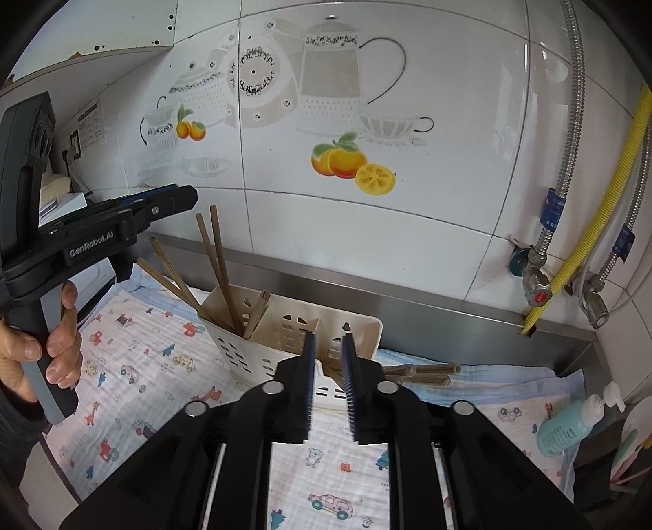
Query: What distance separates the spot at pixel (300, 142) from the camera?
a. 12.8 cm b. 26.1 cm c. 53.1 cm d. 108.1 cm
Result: b
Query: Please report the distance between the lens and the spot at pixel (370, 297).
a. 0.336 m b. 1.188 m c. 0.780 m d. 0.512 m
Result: a
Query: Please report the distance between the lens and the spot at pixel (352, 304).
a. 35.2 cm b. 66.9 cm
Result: a
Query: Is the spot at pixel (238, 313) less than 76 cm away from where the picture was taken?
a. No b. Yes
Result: b
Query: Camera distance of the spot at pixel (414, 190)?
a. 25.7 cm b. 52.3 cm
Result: a
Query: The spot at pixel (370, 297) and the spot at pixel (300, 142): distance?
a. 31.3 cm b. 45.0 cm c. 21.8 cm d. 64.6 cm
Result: c
